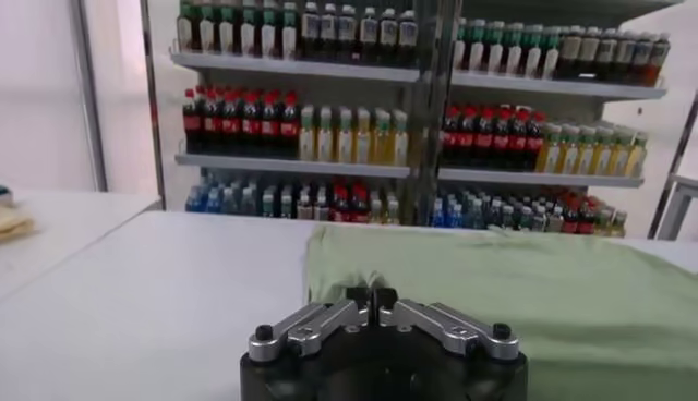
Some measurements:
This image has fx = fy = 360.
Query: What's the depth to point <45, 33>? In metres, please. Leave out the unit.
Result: 1.55
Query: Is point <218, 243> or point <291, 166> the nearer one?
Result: point <218, 243>
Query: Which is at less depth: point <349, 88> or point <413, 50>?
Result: point <413, 50>
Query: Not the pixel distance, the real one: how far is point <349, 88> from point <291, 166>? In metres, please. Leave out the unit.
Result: 0.48
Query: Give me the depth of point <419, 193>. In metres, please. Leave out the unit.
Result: 1.33
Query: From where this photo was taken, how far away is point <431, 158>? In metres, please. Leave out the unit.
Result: 1.26
